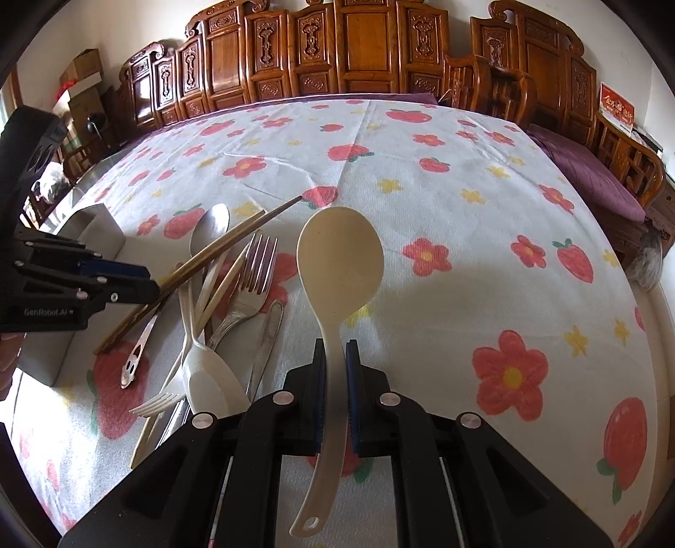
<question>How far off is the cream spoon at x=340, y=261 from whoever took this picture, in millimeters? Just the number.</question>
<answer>134</answer>
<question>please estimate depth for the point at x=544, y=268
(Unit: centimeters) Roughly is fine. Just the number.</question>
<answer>16</answer>
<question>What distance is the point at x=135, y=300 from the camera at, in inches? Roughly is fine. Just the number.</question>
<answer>5</answer>
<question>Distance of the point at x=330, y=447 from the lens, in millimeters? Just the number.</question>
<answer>81</answer>
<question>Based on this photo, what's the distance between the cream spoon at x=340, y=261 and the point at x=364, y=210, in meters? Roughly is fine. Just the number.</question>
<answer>0.09</answer>
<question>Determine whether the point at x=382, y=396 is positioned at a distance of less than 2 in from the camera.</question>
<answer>No</answer>
